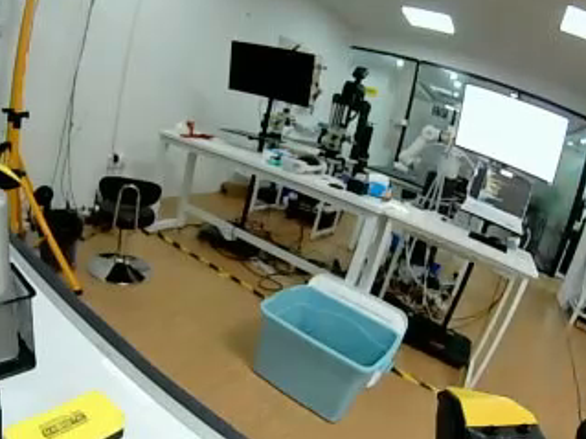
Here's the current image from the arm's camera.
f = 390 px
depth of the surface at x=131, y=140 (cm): 290.5
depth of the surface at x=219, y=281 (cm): 227.4
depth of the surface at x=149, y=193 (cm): 178.6
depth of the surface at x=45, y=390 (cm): 30.6
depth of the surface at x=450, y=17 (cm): 389.4
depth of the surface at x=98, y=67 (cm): 240.9
